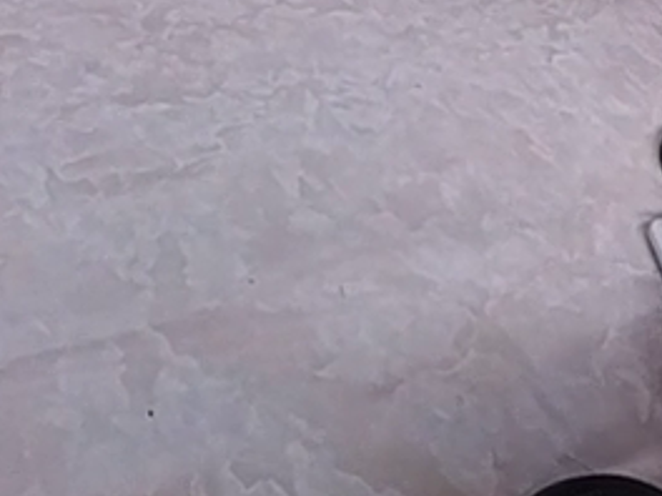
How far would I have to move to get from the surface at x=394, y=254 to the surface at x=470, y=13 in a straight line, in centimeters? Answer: about 22.9 cm
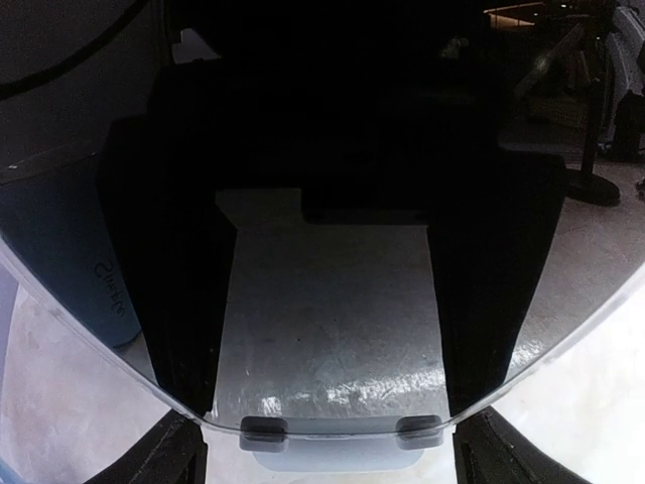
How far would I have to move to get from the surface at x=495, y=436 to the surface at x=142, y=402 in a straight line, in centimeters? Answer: about 14.3 cm
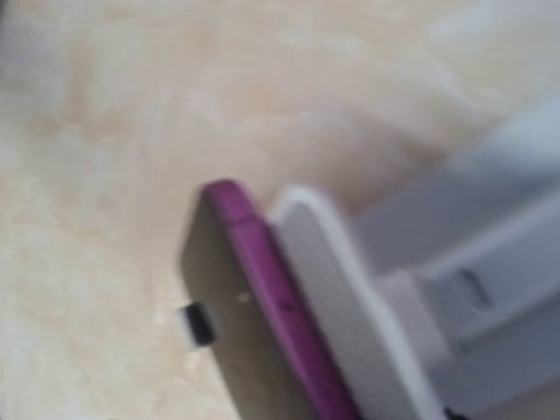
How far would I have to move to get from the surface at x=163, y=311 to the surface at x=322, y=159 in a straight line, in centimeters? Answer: about 9.0 cm
